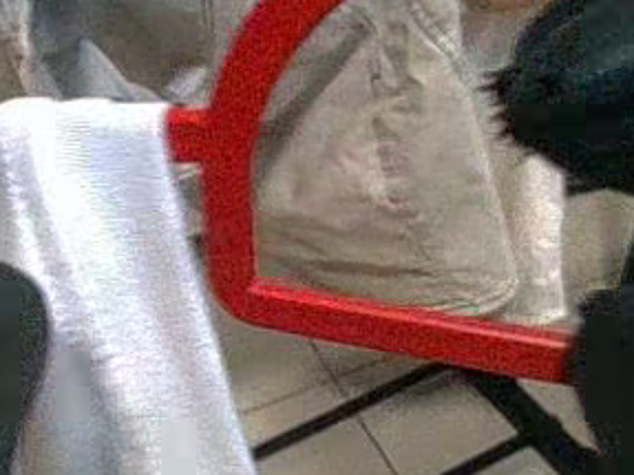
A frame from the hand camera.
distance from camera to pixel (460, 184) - 65 centimeters
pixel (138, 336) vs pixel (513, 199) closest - Pixel (138, 336)
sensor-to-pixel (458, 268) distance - 71 centimeters
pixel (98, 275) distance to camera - 11 centimeters
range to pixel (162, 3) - 64 centimeters
